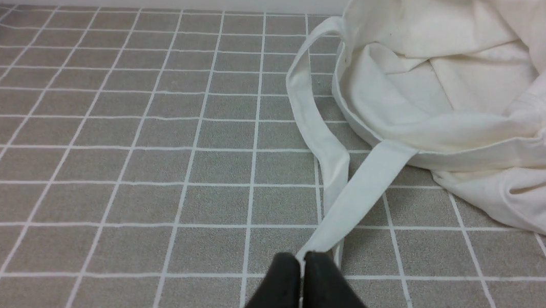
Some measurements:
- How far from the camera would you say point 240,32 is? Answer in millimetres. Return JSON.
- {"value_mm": 510}
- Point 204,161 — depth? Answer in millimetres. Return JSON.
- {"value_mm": 352}
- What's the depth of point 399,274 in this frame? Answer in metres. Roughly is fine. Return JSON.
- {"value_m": 0.27}
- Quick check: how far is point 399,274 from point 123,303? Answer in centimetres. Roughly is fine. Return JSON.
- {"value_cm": 16}
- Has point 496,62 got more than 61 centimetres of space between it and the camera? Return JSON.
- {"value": false}
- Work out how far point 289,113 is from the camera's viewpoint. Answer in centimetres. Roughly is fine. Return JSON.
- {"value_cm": 40}
